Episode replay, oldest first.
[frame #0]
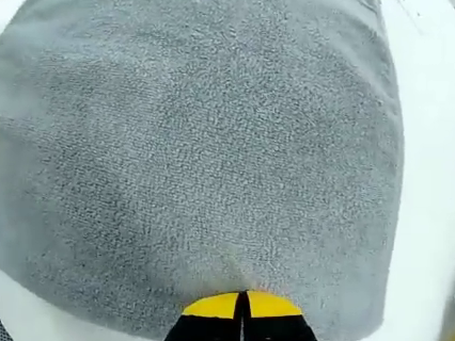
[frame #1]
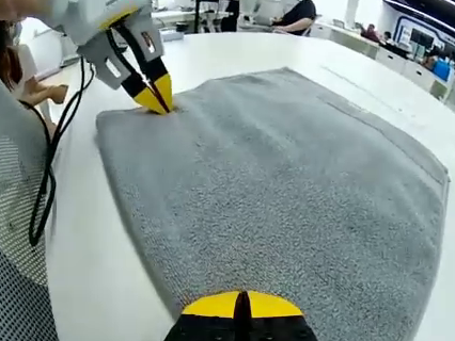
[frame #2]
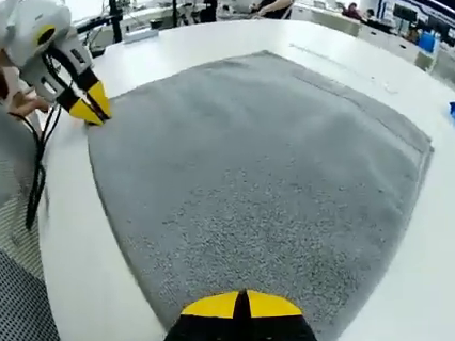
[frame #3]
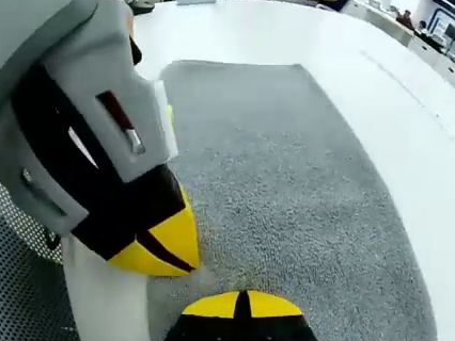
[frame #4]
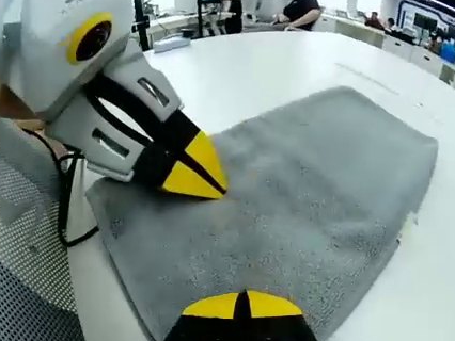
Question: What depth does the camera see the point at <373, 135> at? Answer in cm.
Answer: About 22.2 cm.

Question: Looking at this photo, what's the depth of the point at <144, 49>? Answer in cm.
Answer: About 84.1 cm.

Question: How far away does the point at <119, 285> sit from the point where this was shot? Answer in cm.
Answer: About 12.6 cm.

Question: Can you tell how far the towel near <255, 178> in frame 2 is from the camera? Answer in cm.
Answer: About 17.8 cm.

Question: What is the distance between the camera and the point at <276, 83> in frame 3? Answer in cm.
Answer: About 24.8 cm.

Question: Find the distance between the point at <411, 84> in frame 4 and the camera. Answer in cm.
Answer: About 41.5 cm.

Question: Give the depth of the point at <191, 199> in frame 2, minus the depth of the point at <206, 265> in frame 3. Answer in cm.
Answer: 3.9 cm.

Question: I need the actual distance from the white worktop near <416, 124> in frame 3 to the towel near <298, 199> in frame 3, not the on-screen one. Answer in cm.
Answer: About 27.3 cm.

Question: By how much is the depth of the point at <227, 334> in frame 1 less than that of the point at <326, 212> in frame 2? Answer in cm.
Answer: 8.8 cm.

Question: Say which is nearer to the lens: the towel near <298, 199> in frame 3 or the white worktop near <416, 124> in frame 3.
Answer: The towel.

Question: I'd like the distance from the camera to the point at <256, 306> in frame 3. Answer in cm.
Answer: About 8.5 cm.

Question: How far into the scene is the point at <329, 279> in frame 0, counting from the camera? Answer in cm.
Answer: About 12.1 cm.

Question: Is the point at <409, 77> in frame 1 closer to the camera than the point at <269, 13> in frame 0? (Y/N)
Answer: N.

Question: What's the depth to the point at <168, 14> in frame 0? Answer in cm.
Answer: About 12.3 cm.

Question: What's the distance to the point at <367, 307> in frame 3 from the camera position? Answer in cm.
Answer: About 10.4 cm.

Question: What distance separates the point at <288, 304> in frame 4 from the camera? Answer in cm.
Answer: About 8.4 cm.

